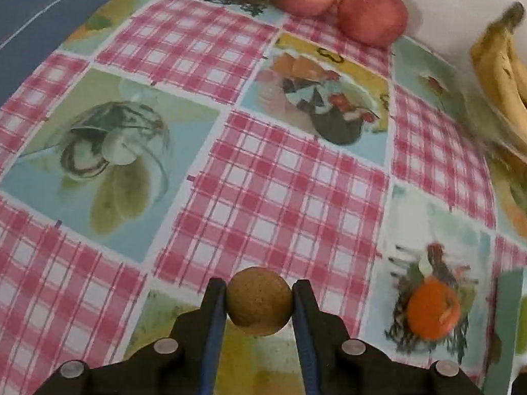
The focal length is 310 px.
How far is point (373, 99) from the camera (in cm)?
24.9
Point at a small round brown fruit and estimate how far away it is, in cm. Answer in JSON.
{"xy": [259, 298], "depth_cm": 10.9}
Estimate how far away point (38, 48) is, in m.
0.203
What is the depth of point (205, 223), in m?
0.174
